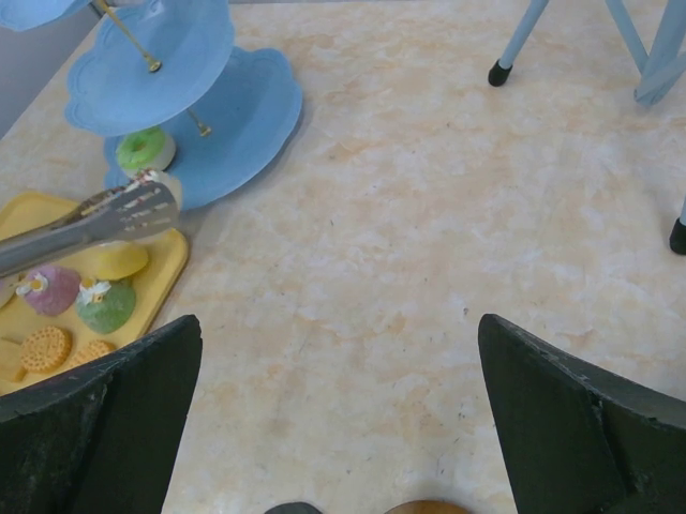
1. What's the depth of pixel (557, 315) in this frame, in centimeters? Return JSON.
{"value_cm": 35.4}
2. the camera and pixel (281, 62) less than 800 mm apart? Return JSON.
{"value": true}
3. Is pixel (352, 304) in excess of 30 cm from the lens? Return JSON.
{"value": true}
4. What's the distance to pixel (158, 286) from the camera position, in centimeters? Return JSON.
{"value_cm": 47.3}
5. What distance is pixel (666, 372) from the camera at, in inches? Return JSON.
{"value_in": 12.4}
